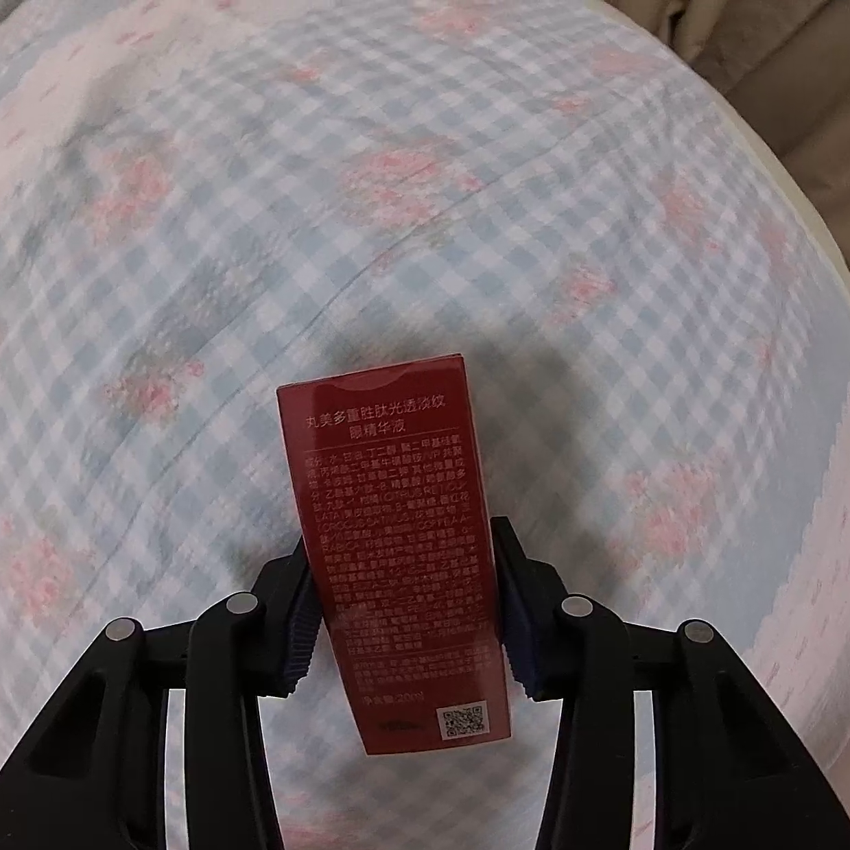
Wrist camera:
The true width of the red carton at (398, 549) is 3.9 cm.
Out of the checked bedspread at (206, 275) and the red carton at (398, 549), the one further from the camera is the checked bedspread.
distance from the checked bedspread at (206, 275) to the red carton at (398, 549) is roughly 10.5 cm
